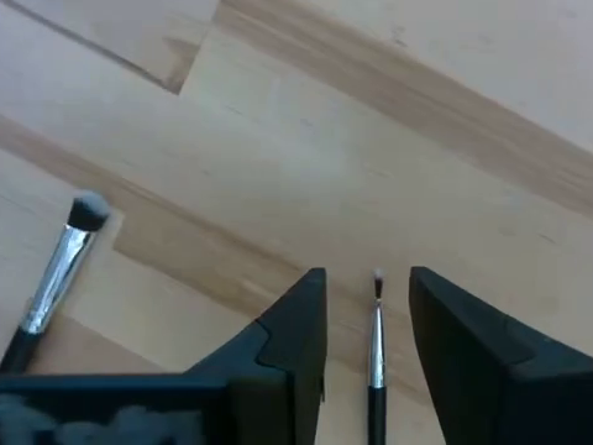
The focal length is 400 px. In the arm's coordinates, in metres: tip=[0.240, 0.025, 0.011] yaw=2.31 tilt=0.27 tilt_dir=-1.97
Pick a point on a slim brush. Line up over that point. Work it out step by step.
Slim brush: pixel (376, 340)
Going straight down, the gripper lands at: (378, 266)
Offset right in the image ≈ 0.000 m
Offset up in the image ≈ -0.025 m
Image right, in the arm's axes = (cos(yaw), sin(yaw)) = (cos(2.31), sin(2.31)) = (-0.674, 0.739)
Image up, in the arm's axes = (-sin(yaw), cos(yaw)) = (-0.739, -0.674)
Move = offset right * image right + offset up * image up = 0.000 * (-0.674, 0.739) + (-0.025) * (-0.739, -0.674) = (0.018, 0.017) m
New position = tip + move = (0.240, 0.025) + (0.018, 0.017) = (0.258, 0.042) m
Distance to move = sqrt(0.018^2 + 0.017^2) = 0.025 m
Lined up already (within 0.02 m)? 0.025 >= 0.02, so no
